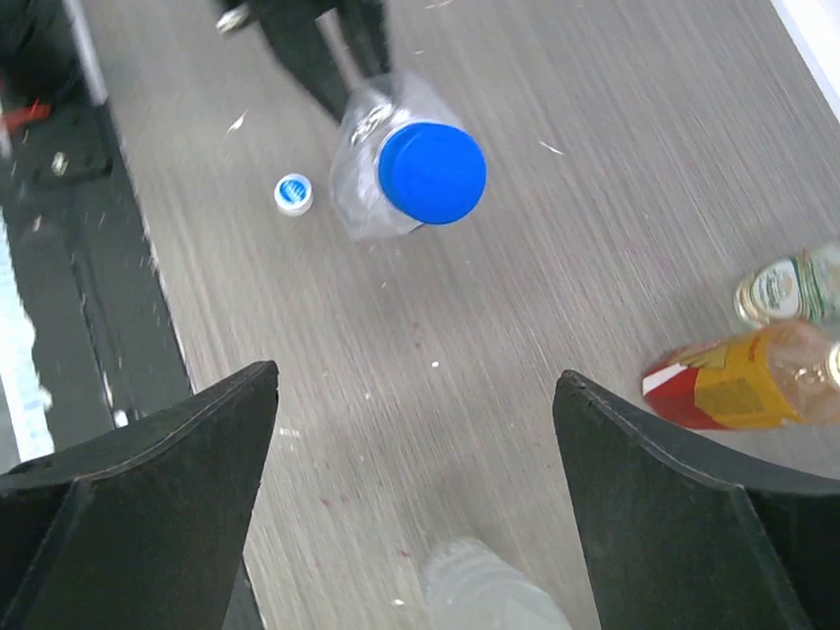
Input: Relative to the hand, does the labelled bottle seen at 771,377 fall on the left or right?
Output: Right.
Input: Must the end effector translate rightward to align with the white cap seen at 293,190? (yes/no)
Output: No.
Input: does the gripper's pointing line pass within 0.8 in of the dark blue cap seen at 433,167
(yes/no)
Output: No.
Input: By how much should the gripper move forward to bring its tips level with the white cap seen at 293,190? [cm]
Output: 27.8 cm.
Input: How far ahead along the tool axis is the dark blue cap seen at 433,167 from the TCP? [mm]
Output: 45 mm.
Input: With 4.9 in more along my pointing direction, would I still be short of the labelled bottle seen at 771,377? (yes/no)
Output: No.
